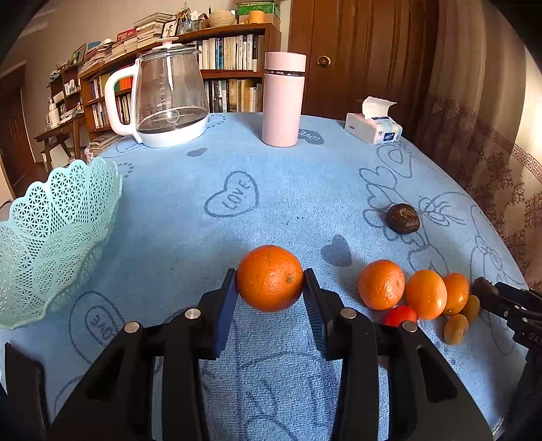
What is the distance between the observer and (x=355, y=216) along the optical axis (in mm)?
219

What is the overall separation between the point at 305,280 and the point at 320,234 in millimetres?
96

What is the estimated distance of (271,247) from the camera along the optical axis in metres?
0.116

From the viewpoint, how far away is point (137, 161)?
27.0 cm

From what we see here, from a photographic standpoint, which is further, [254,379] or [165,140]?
[165,140]

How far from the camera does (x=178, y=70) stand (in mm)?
261

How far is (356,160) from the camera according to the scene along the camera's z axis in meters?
0.316

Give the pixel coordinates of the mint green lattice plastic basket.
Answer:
[51, 237]

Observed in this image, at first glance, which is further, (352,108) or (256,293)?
(352,108)

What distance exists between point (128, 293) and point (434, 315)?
24.3 cm

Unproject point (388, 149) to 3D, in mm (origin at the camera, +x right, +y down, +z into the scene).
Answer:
(258, -158, 379)

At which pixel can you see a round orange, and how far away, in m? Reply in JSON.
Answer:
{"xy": [269, 278], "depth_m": 0.101}

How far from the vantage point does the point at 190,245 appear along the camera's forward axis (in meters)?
0.174

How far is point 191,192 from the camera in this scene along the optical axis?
0.227 meters

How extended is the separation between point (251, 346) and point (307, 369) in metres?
0.039

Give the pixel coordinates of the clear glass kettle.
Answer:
[169, 97]

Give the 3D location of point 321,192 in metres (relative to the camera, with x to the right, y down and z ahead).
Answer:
(0.063, -0.035, 0.245)

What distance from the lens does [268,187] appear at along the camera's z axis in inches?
9.58

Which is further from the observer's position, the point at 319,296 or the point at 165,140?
the point at 165,140

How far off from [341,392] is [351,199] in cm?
22.6
